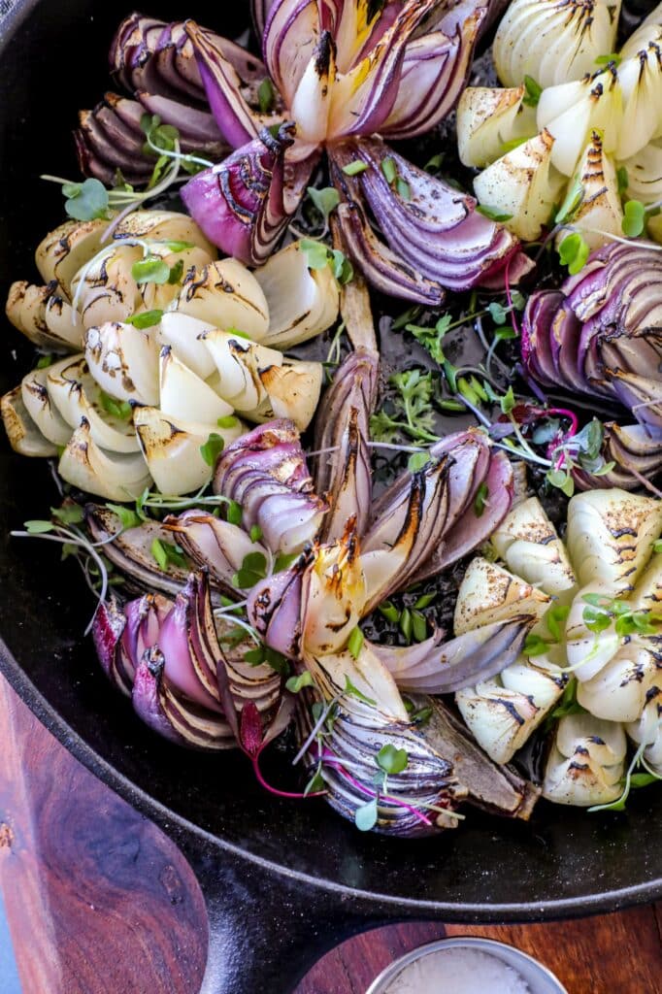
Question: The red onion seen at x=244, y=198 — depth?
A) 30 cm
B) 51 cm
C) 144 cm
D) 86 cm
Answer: B

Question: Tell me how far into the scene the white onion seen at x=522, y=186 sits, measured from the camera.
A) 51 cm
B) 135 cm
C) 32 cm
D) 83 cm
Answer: A

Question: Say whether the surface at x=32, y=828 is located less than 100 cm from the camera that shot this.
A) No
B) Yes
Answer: B

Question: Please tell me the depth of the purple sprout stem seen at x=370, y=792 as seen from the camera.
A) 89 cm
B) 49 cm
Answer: B

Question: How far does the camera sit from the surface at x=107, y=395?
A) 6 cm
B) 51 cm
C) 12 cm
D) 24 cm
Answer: B

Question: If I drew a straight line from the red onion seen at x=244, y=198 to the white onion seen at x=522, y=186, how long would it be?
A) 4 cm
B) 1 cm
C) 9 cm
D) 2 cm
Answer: C

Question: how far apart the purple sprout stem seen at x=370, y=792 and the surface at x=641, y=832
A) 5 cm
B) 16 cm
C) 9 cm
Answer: C

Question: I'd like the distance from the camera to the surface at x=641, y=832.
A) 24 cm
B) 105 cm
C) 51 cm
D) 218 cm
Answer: C

